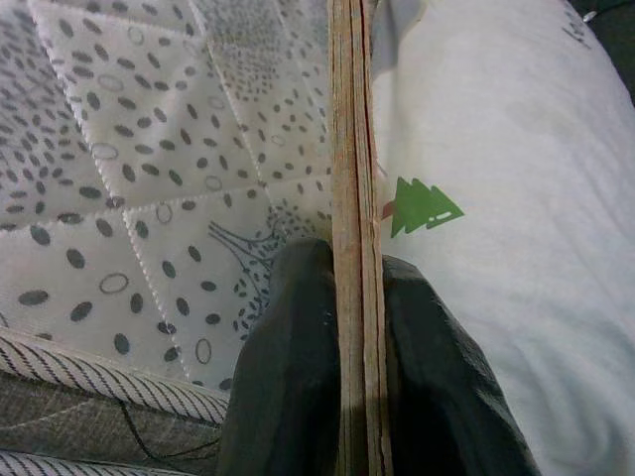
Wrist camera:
The spot at x=31, y=359 sits 14.6 centimetres from the camera.
In the real scene, the spot at x=325, y=328 and the spot at x=461, y=301 are separated by 17.5 centimetres, point to point.
From the camera's viewpoint, the farther of the spot at x=315, y=99 and the spot at x=105, y=338 is the spot at x=315, y=99.
From the lens, the spot at x=166, y=287 is about 18.9 centimetres away.
Straight-line distance, the spot at x=105, y=338 to the spot at x=31, y=359: 2.5 centimetres.
The depth of the spot at x=423, y=120 is 28.9 centimetres.
The z-distance from the camera to the spot at x=325, y=328 is 6.2 centimetres.
